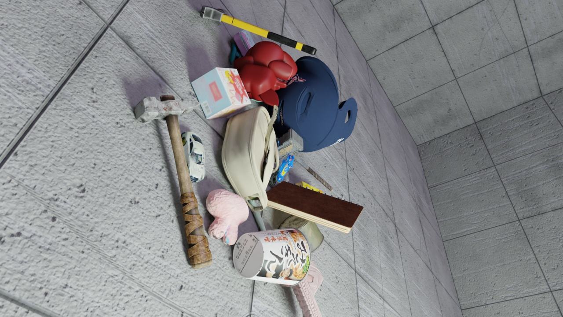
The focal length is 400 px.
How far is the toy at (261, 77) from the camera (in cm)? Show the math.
Edge pixels: (240, 57), (278, 105)
Physical size ≈ 15.7 cm
Size in pixels = √((278 - 240)² + (105 - 57)²) = 61 px
Distance = focal length × physical size / size in pixels = 400 × 15.7 / 61 = 103.0 cm
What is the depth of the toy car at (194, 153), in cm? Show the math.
Edge pixels: (190, 131), (200, 181)
Physical size ≈ 10.0 cm
Size in pixels = √((200 - 190)² + (181 - 131)²) = 51 px
Distance = focal length × physical size / size in pixels = 400 × 10.0 / 51 = 78.4 cm
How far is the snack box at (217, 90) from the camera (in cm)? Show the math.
Edge pixels: (197, 100), (241, 80)
Physical size ≈ 11.1 cm
Size in pixels = √((241 - 197)² + (100 - 80)²) = 48 px
Distance = focal length × physical size / size in pixels = 400 × 11.1 / 48 = 92.5 cm
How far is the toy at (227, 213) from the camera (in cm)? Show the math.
Edge pixels: (227, 190), (227, 245)
Physical size ≈ 10.8 cm
Size in pixels = 245 - 190 = 55 px
Distance = focal length × physical size / size in pixels = 400 × 10.8 / 55 = 78.5 cm
